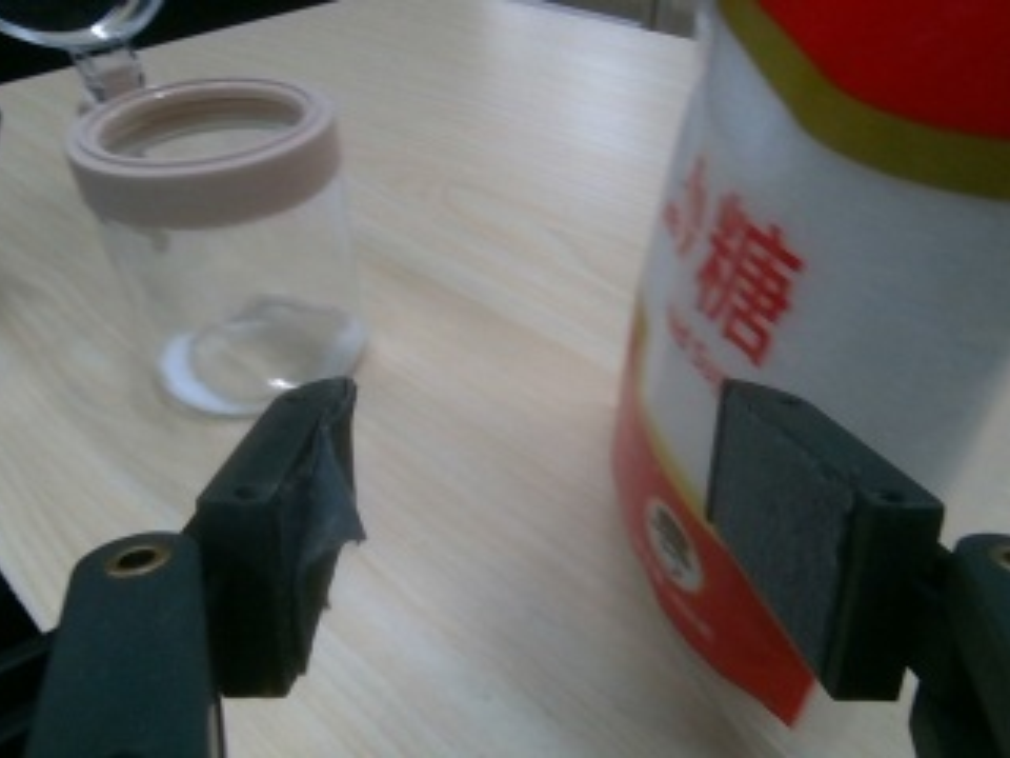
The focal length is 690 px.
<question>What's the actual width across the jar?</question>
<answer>0.071 m.</answer>
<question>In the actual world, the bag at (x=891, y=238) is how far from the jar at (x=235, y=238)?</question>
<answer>0.165 m.</answer>
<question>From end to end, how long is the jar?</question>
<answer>0.115 m.</answer>
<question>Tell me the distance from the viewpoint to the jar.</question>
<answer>0.199 m.</answer>
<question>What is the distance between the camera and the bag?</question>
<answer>0.093 m.</answer>
